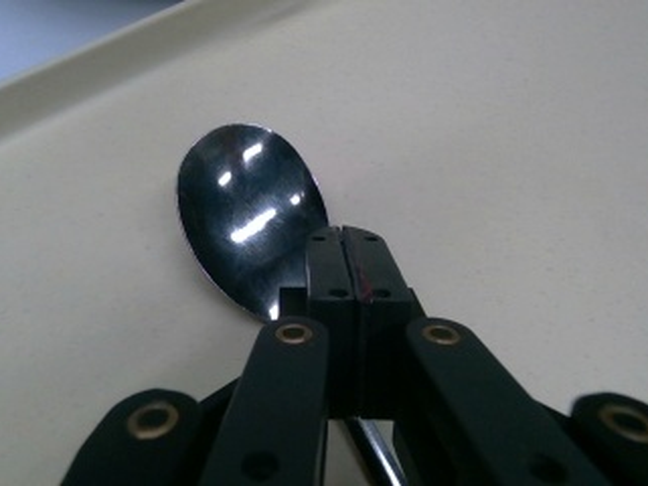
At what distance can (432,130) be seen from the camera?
143 millimetres

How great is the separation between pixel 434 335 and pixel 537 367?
2.18 inches

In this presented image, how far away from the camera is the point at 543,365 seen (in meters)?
0.11

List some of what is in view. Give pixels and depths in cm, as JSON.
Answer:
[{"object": "shiny metal spoon", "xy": [244, 219], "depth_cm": 9.5}]

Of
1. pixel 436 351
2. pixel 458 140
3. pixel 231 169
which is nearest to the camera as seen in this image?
pixel 436 351

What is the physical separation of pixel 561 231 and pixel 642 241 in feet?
0.08

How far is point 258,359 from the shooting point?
0.06 m

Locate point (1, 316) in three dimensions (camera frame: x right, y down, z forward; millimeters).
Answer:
(-81, 18, 104)

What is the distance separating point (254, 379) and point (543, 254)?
0.10m

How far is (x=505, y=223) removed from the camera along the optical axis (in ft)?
0.43

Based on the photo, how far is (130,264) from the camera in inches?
4.48

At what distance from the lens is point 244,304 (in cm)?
9.0

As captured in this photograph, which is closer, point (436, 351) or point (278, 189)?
point (436, 351)

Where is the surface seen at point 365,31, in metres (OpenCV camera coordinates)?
(0.015, -0.076, 0.159)

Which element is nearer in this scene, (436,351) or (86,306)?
(436,351)

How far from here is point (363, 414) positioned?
0.265ft

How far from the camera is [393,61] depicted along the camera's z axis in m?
0.15

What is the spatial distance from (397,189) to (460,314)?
0.132 feet
